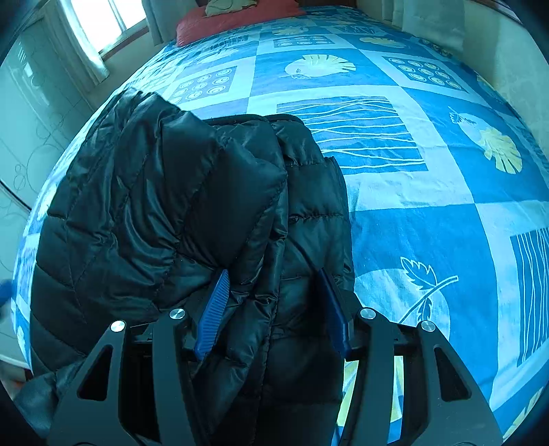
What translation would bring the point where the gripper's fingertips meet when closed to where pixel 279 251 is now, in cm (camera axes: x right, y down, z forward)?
(0.1, -2.0, -0.8)

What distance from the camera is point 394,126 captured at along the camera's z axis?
0.693 feet

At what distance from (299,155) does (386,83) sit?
28.1cm

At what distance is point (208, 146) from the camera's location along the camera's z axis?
0.10m

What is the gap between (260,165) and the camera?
0.11 meters

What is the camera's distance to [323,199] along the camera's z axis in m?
0.14

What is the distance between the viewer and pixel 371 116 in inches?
8.87

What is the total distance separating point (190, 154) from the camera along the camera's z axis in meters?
0.10

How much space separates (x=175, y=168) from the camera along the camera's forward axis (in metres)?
0.10

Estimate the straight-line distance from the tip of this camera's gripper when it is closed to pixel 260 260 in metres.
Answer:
0.02

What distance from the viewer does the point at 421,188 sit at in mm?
168

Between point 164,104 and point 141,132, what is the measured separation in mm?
27

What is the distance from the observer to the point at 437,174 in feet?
0.56

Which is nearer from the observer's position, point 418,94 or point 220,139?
point 220,139

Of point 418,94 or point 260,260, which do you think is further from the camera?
point 418,94

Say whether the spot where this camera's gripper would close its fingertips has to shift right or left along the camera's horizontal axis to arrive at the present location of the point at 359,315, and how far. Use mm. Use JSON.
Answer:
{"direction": "right", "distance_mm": 31}

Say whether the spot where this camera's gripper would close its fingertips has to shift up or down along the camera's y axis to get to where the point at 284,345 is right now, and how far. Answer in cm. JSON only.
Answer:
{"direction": "down", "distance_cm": 3.5}

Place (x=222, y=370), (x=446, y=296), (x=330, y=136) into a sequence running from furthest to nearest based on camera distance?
(x=330, y=136) > (x=446, y=296) > (x=222, y=370)

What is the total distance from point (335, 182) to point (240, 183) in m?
0.07

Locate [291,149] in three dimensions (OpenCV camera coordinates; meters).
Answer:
(0.012, -0.055, 0.149)

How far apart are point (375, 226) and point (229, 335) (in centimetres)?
13.9

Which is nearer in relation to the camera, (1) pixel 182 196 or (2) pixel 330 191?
(1) pixel 182 196

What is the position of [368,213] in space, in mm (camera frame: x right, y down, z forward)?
(80, -8, 170)

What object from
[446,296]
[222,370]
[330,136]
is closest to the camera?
[222,370]

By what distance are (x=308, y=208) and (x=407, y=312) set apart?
0.11 m

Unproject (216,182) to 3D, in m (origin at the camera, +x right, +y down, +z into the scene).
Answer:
(-0.030, -0.021, 0.105)

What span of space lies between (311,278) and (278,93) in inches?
11.36
